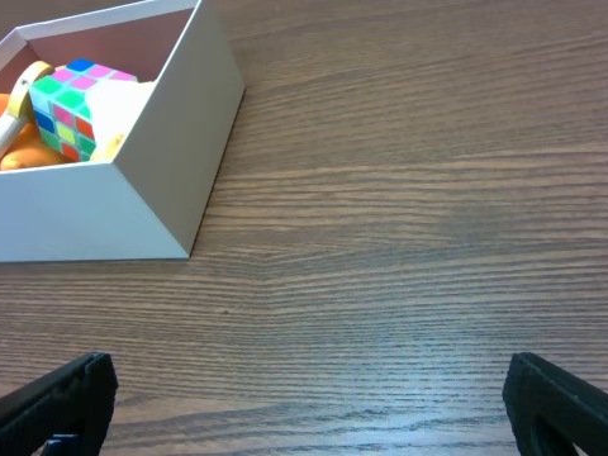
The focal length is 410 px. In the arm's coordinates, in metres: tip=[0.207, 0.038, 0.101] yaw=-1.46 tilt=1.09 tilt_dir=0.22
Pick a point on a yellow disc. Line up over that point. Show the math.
Yellow disc: pixel (19, 107)
Where the gripper would land: (356, 454)
Offset right in the image: about -0.218 m
Offset up in the image: about 0.214 m
Image right, in the arm's axes = (cos(yaw), sin(yaw)) = (cos(-1.46), sin(-1.46)) = (0.111, -0.994)
Image up, in the arm's axes = (-sin(yaw), cos(yaw)) = (0.994, 0.111)
Move = offset right * image right + offset up * image up = -0.218 * (0.111, -0.994) + 0.214 * (0.994, 0.111) = (0.189, 0.240) m
New position = tip + move = (0.207, 0.038) + (0.189, 0.240) = (0.396, 0.278) m
Distance to move = sqrt(0.189^2 + 0.240^2) = 0.305 m
Lined up to begin with (within 0.02 m)? 0.305 >= 0.02, so no
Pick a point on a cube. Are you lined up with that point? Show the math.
Cube: pixel (58, 90)
Where the gripper would land: (356, 454)
Offset right in the image: about -0.183 m
Offset up in the image: about 0.217 m
Image right, in the arm's axes = (cos(yaw), sin(yaw)) = (cos(-1.46), sin(-1.46)) = (0.111, -0.994)
Image up, in the arm's axes = (-sin(yaw), cos(yaw)) = (0.994, 0.111)
Move = offset right * image right + offset up * image up = -0.183 * (0.111, -0.994) + 0.217 * (0.994, 0.111) = (0.195, 0.206) m
New position = tip + move = (0.207, 0.038) + (0.195, 0.206) = (0.402, 0.244) m
Distance to move = sqrt(0.195^2 + 0.206^2) = 0.284 m
Lined up (within 0.02 m)? 0.284 >= 0.02, so no
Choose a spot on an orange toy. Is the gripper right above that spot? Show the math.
Orange toy: pixel (31, 153)
Where the gripper would land: (356, 454)
Offset right in the image: about -0.221 m
Offset up in the image: about 0.195 m
Image right, in the arm's axes = (cos(yaw), sin(yaw)) = (cos(-1.46), sin(-1.46)) = (0.111, -0.994)
Image up, in the arm's axes = (-sin(yaw), cos(yaw)) = (0.994, 0.111)
Move = offset right * image right + offset up * image up = -0.221 * (0.111, -0.994) + 0.195 * (0.994, 0.111) = (0.169, 0.241) m
New position = tip + move = (0.207, 0.038) + (0.169, 0.241) = (0.376, 0.279) m
Distance to move = sqrt(0.169^2 + 0.241^2) = 0.294 m
Lined up (within 0.02 m)? 0.294 >= 0.02, so no
